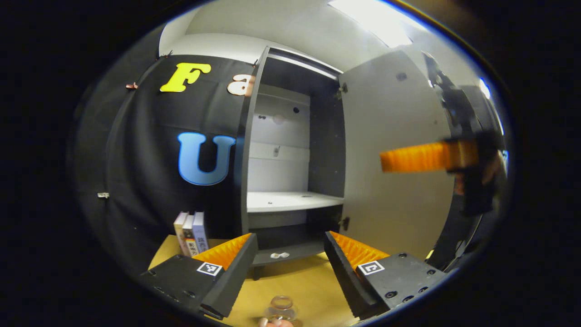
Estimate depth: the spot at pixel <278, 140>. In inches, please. 26.9 inches
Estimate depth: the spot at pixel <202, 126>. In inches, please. 26.4 inches
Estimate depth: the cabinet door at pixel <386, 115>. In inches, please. 13.4 inches
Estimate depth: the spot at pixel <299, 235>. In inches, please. 21.5 inches
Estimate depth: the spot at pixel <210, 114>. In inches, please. 27.3 inches
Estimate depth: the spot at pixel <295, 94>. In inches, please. 29.4 inches
